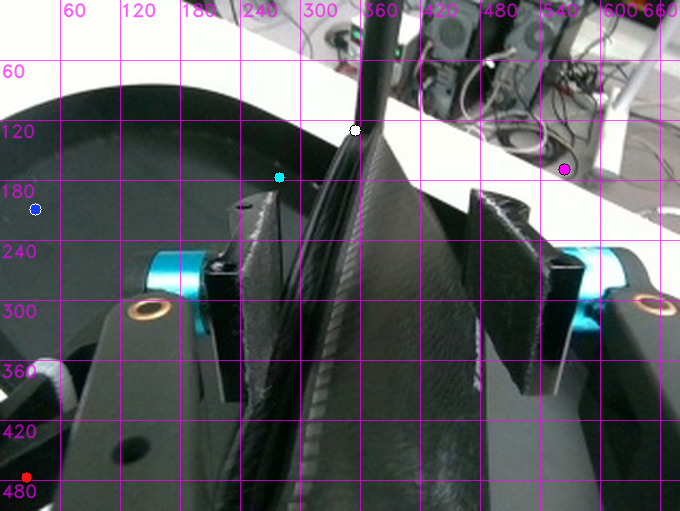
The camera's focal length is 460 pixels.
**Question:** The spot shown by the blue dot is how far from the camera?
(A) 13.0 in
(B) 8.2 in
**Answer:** (B)

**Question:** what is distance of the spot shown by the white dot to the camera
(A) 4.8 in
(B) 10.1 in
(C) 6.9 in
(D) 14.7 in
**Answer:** (C)

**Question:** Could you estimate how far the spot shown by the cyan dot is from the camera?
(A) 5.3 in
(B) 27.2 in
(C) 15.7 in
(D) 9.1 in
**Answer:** (D)

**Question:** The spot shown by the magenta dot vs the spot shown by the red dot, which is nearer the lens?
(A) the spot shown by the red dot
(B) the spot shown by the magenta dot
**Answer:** (A)

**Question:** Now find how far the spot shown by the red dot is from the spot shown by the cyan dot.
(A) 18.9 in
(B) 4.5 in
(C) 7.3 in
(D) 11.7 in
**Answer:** (C)

